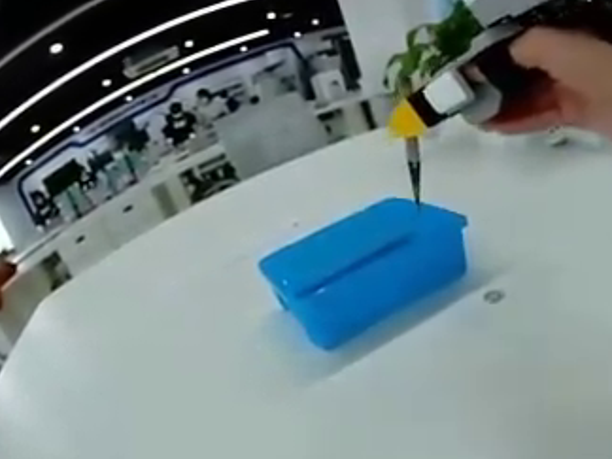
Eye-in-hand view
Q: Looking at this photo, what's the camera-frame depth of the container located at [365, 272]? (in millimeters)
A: The container located at [365, 272] sits about 304 mm away.
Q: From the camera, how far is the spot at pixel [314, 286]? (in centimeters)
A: Looks like 40.7 cm.
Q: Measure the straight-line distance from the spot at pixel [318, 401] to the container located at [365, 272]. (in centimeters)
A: I get 10.4 cm.
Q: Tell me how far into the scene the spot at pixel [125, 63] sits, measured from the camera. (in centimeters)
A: 480.4 cm, roughly.
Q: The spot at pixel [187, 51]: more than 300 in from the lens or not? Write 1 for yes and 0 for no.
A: 0
